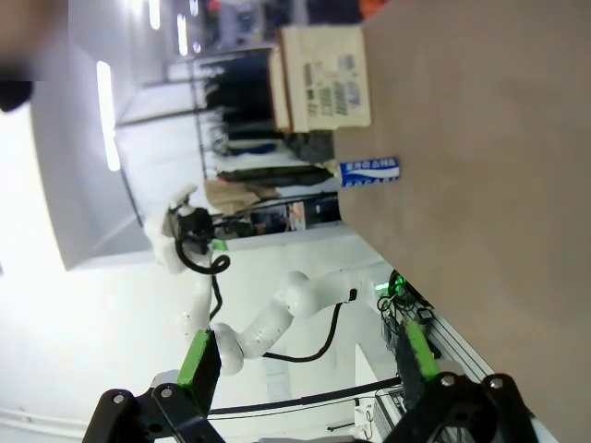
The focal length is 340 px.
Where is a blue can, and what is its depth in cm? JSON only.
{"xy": [360, 173], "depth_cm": 66.2}
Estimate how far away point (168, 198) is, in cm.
227.0
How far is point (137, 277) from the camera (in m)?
1.684
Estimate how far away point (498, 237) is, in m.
0.387
